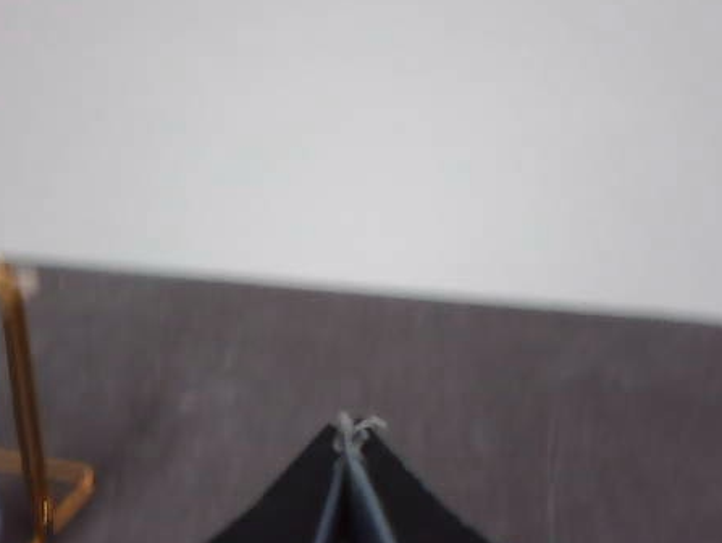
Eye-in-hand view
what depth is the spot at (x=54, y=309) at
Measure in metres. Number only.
0.690

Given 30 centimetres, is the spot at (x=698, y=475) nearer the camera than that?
No

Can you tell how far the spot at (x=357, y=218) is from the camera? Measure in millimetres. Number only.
793

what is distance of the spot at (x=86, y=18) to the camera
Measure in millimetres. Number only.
723

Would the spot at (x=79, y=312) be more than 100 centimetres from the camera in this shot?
No

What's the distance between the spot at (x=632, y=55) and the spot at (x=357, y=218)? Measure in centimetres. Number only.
31.4

